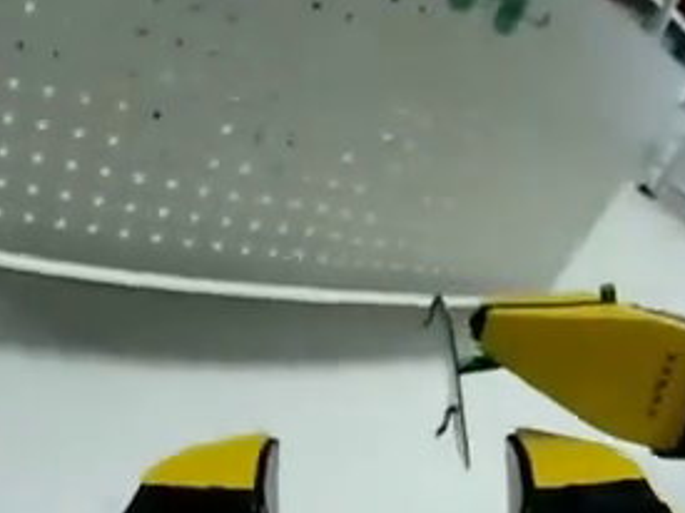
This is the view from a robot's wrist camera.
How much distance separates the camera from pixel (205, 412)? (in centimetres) About 35.8cm.
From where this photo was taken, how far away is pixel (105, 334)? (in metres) Pixel (105, 334) sits about 0.368m away.
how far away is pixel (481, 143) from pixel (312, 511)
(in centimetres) Around 34.0cm.
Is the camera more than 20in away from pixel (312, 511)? no
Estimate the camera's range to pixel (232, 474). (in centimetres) The camera is 9.3cm from pixel (232, 474).
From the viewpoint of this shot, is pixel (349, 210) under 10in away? no
